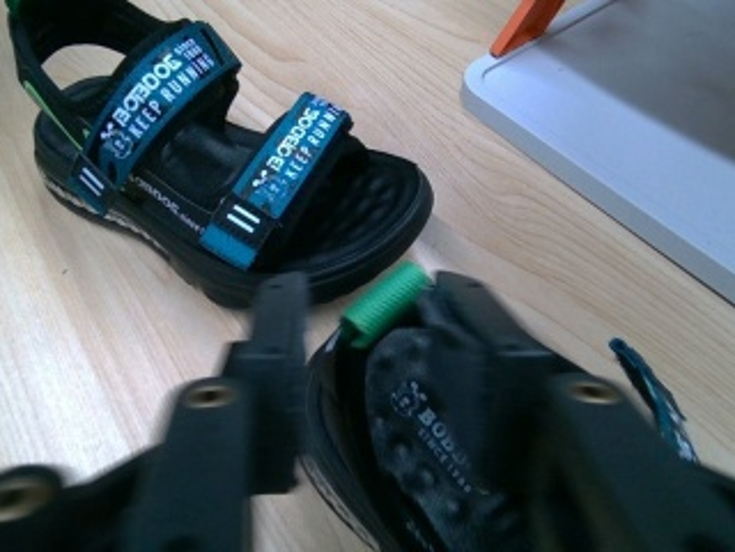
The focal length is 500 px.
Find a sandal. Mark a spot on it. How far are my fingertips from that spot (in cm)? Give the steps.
Where the fingertips would meet: at (367, 305), depth ~ 11.2 cm
Sandal: at (256, 205), depth ~ 16.9 cm
Forward = object depth - fingertip depth = 16.9 - 11.2 = 5.7 cm
Right of the fingertips ~ -3.3 cm
Down from the fingertips ~ -3.0 cm
Distance = sqrt(forward**2 + right**2 + down**2) = sqrt(5.7**2 + (-3.3)**2 + (-3.0)**2) = 7.2 cm
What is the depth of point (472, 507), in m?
0.091
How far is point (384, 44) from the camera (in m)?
0.305
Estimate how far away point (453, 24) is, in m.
0.315
